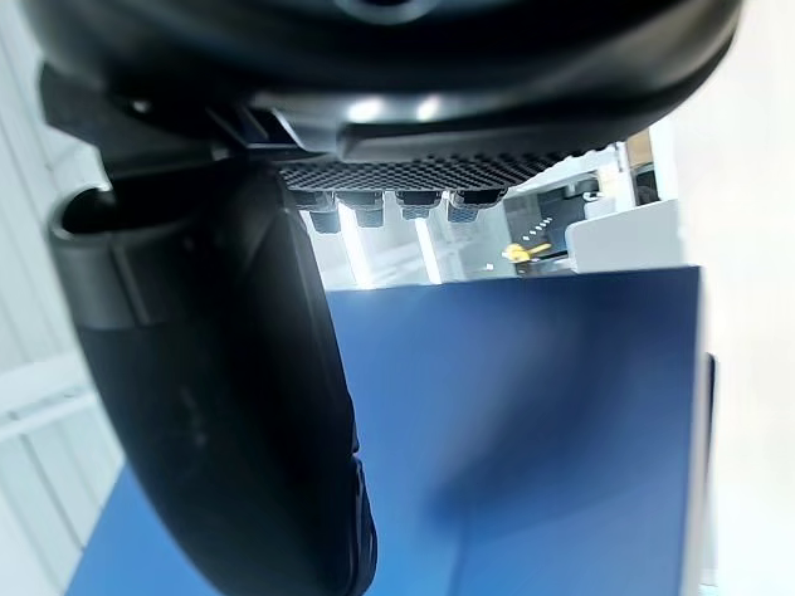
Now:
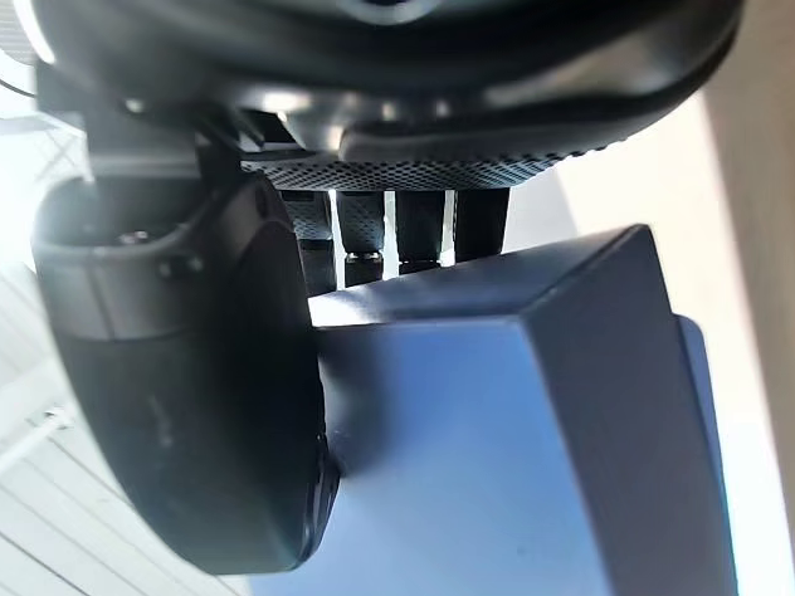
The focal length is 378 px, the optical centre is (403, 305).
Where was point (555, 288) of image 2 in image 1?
moved
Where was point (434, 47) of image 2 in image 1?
on the gripper
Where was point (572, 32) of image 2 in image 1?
on the gripper
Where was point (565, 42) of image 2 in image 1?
on the gripper
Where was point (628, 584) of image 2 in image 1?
out of view
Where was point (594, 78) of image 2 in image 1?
on the gripper
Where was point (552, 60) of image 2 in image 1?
on the gripper
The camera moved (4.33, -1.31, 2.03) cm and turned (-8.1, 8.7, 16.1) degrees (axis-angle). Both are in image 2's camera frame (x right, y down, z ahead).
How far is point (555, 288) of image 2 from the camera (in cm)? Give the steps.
In image 1: it moved, so can't triangulate
Estimated depth ≈ 6.0 cm
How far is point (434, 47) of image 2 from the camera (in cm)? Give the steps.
In image 1: it moves with the camera, so can't triangulate
Estimated depth ≈ 4.4 cm
